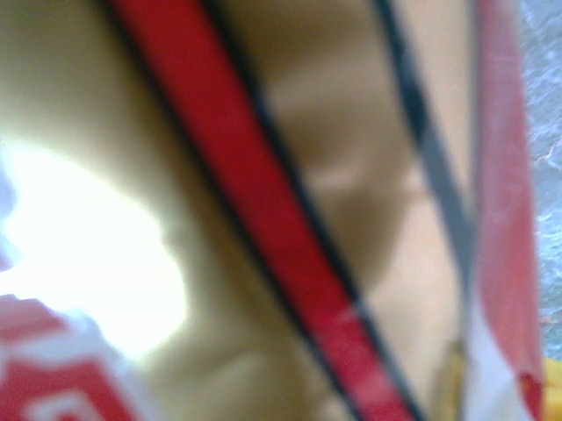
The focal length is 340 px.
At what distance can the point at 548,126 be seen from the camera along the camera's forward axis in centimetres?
7.9

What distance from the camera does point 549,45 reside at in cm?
7.4

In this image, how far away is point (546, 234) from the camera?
0.086 meters

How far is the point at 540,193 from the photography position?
8.4 centimetres

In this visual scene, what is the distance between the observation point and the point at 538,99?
0.077 meters

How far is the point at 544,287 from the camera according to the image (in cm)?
9.1

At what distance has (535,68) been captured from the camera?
0.248 ft

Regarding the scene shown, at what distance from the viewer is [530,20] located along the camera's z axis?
0.239 ft
